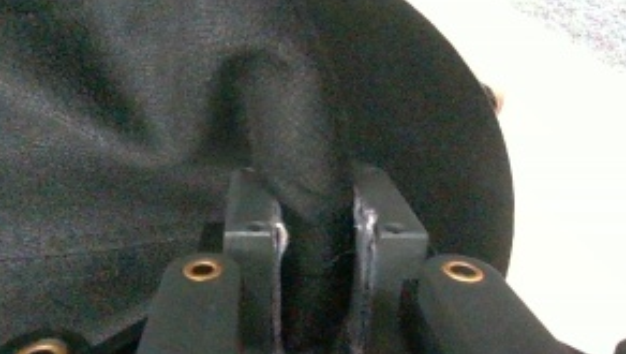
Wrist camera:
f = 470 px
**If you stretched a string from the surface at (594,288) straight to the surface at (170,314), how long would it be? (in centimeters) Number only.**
42

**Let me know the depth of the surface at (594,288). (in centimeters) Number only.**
40

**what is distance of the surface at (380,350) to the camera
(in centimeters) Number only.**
9

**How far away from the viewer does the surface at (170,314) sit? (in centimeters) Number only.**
6

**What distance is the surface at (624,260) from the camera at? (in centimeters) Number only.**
40

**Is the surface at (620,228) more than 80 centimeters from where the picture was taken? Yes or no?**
no

